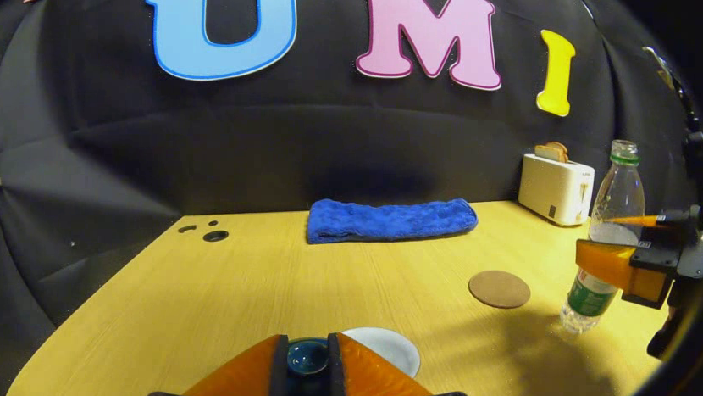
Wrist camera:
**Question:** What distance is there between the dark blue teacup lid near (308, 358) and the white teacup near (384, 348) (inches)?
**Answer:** around 4.1 inches

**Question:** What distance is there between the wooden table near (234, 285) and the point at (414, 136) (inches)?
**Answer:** around 18.6 inches

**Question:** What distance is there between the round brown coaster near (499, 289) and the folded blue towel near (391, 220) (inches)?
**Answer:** around 10.8 inches

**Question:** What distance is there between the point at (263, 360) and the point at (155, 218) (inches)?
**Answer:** around 24.1 inches

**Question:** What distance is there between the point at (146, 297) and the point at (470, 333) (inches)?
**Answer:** around 16.6 inches

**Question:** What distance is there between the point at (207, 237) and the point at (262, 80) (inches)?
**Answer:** around 14.7 inches

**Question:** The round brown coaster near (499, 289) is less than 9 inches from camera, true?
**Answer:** nope

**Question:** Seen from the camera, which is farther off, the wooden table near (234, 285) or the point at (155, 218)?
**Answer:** the point at (155, 218)

